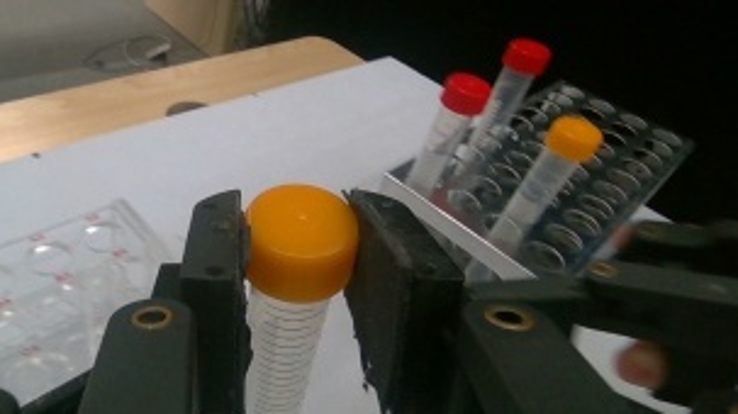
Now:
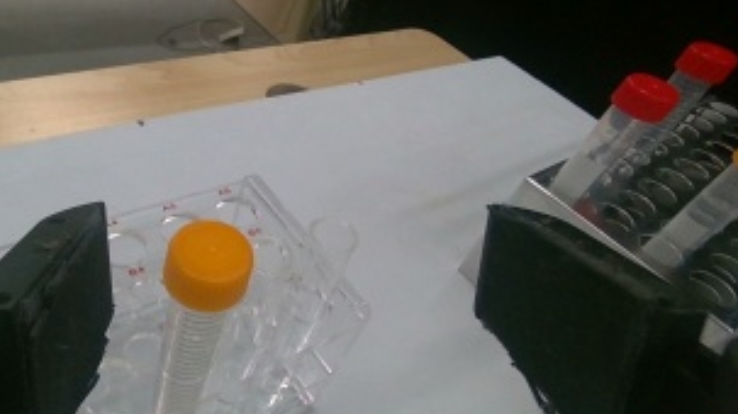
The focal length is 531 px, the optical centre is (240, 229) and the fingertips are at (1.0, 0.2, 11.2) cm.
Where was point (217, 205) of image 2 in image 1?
[89, 231]
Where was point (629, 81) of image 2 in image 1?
[450, 82]
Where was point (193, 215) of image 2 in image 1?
[63, 244]
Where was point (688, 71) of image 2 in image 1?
[513, 67]
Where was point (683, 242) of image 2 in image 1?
[520, 218]
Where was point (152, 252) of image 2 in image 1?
[20, 282]
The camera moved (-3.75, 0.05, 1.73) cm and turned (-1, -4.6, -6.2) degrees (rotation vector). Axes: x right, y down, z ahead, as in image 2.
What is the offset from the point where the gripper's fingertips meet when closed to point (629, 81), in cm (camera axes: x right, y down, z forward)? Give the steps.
In image 1: (450, 82)
Lens distortion: small
Without the rotation = (450, 82) rotated by (1, 4.6, 6.2) degrees = (518, 93)
Disparity in x = 518 − 629 = -111 px
Pixels from centre = 518 − 240 = 278 px
Depth = (focal length × move right − pixels from centre × move ahead) ÷ disparity = (531 × (-3.75) − 278 × 1.73) ÷ (-111) = (-1991.25 − 480.94) ÷ (-111) = -2472.19 ÷ (-111) = 22.3 cm
Right of the camera ≈ 16.5 cm
Down from the camera ≈ -6.3 cm
Offset = (right, down, depth) − fingertips = (16.5, -6.3, 22.3) − (1.0, 0.2, 11.2) = (15.5, -6.5, 11.1) cm
Between the fingers? no
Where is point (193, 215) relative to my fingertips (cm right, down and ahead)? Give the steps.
In image 1: (63, 244)
Lens distortion: small
Without the rotation = (63, 244) rotated by (1, 4.6, 6.2) degrees = (109, 218)
Disparity in x = 109 − 193 = -84 px
Pixels from centre = 109 − 240 = -131 px
Depth = (focal length × move right − pixels from centre × move ahead) ÷ disparity = (531 × (-3.75) − (-131) × 1.73) ÷ (-84) = (-1991.25 − (-226.63)) ÷ (-84) = -1764.62 ÷ (-84) = 21.0 cm
Right of the camera = (x − centre x) × depth ÷ focal length = (193 − 240) × 21.0 ÷ 531 = -1.9 cm
Down from the camera = (y − centre y) × depth ÷ focal length = (215 − 229) × 21.0 ÷ 531 = -0.6 cm
Offset = (right, down, depth) − fingertips = (-1.9, -0.6, 21.0) − (1.0, 0.2, 11.2) = (-2.9, -0.8, 9.8) cm
Between the fingers? no
